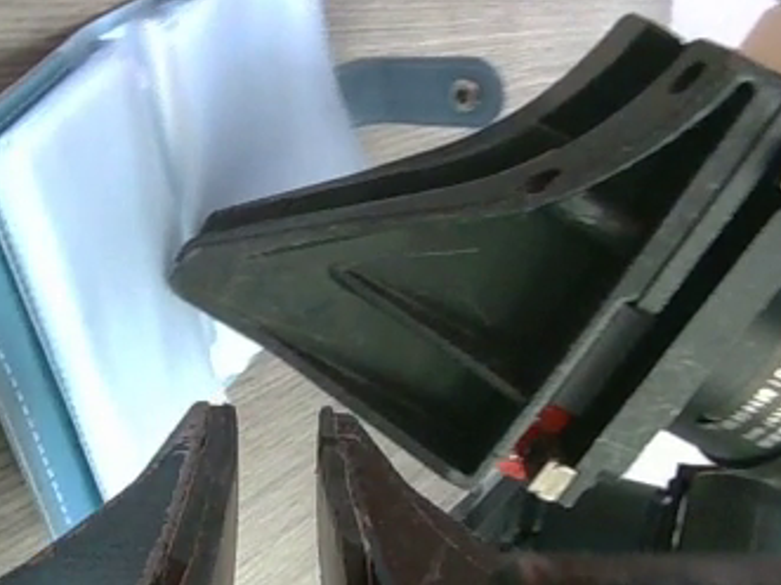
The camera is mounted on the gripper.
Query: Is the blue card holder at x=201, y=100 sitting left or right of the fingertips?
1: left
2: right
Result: 1
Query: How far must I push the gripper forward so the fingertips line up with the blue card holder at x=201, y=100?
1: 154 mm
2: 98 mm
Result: 2
